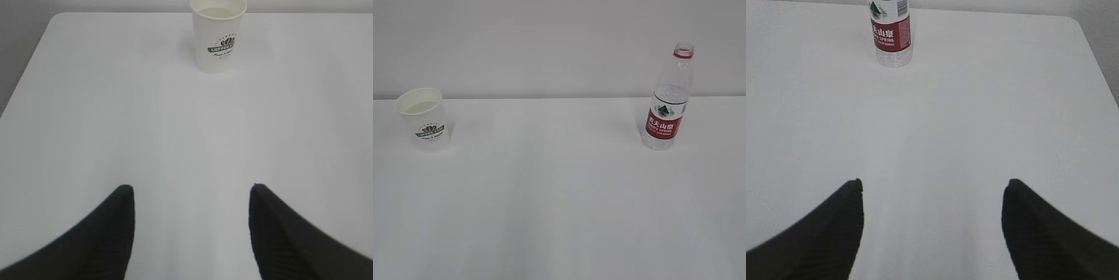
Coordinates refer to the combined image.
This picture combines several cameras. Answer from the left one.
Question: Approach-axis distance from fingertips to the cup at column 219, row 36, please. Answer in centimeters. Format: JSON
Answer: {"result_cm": 35.7}

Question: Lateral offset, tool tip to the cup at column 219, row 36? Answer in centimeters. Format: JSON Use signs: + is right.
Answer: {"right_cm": 4.5}

